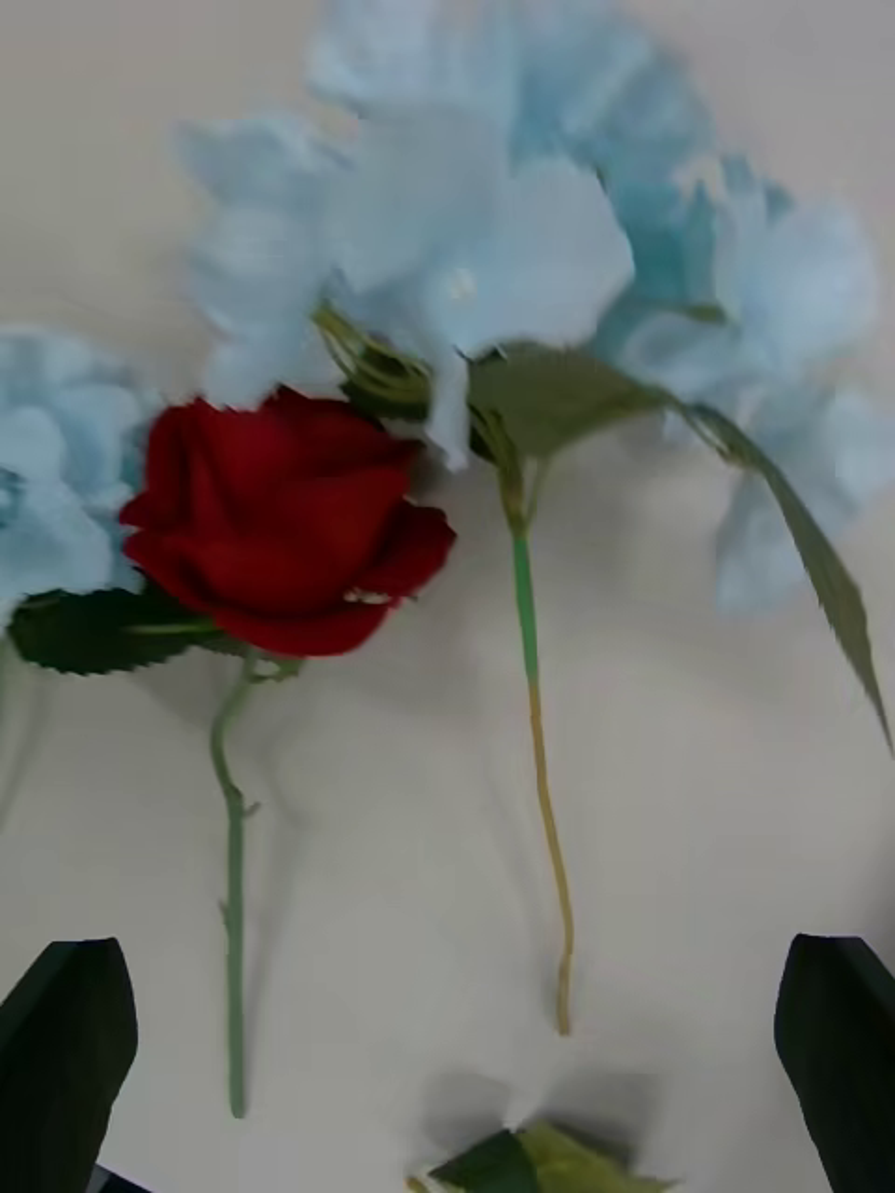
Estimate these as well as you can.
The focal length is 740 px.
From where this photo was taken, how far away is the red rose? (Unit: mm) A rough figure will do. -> 188
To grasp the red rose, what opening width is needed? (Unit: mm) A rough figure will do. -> 87
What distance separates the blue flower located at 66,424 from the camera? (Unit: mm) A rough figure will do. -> 218
